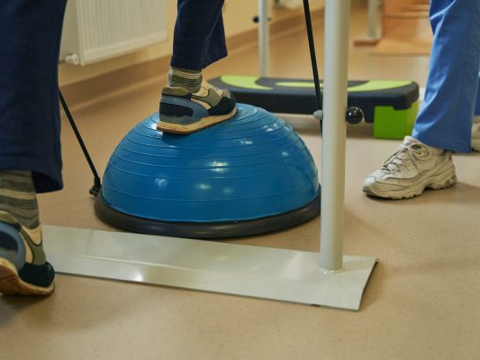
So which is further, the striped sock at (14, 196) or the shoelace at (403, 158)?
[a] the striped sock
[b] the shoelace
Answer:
[b] the shoelace
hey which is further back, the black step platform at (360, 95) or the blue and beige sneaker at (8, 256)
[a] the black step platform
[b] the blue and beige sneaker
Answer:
[a] the black step platform
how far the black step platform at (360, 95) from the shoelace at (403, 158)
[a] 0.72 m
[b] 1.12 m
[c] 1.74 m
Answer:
[a] 0.72 m
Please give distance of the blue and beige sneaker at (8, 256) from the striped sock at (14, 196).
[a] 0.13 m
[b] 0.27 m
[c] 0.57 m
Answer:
[a] 0.13 m
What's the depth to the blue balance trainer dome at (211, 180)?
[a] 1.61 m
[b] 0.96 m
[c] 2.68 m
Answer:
[c] 2.68 m
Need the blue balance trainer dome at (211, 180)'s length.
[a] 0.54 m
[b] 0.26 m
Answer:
[a] 0.54 m
